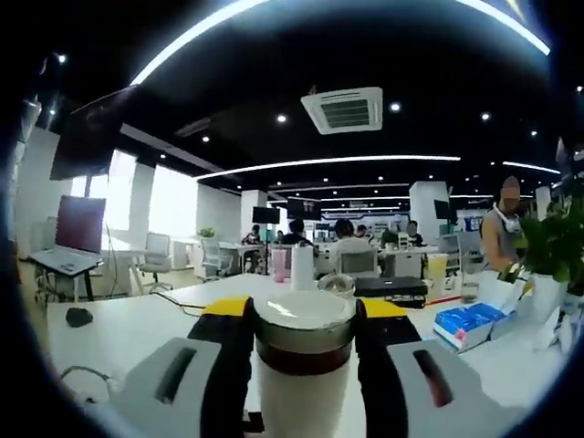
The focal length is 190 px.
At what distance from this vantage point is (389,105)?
7.657 feet

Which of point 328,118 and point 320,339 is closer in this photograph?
point 320,339

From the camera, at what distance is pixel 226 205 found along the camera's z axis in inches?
222.86

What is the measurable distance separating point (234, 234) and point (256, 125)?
12.062ft

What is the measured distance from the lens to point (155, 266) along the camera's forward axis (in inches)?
82.45

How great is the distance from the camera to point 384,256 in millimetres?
2506

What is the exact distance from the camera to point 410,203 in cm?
476.1

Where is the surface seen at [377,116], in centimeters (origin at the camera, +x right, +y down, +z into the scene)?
(101.7, -130.4, 220.8)

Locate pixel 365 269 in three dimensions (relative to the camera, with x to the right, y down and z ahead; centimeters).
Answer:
(67.0, 58.8, 188.4)

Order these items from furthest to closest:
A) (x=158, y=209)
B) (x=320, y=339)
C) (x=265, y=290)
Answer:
(x=158, y=209) → (x=265, y=290) → (x=320, y=339)

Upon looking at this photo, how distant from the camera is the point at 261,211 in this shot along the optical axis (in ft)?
12.816

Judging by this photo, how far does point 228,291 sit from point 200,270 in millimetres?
2963

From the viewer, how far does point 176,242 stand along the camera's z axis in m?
3.579

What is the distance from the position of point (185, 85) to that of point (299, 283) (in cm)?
290.5

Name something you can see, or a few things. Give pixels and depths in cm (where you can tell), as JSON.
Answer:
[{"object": "dark brown cup lid", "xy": [304, 332], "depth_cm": 7.6}, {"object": "dark mouse", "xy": [79, 317]}, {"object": "green potted plant", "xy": [547, 251]}]

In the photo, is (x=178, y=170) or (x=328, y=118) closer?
(x=328, y=118)

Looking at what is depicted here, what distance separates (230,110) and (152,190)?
2.794 meters

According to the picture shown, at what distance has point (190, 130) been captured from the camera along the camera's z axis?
306.8 centimetres
